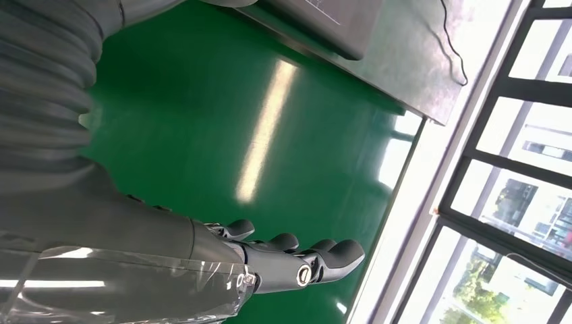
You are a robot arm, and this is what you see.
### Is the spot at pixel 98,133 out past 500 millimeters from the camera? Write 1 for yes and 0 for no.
0

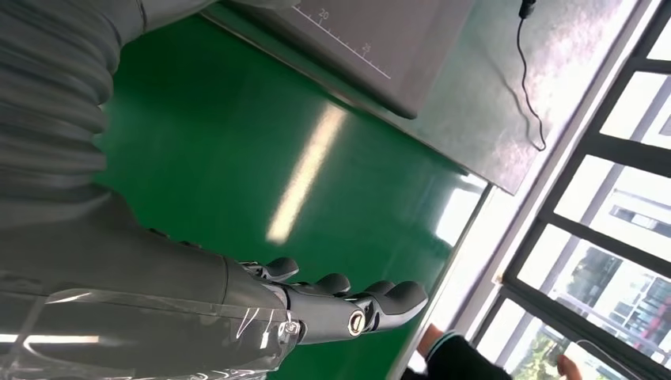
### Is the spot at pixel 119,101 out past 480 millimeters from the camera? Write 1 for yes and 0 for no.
0

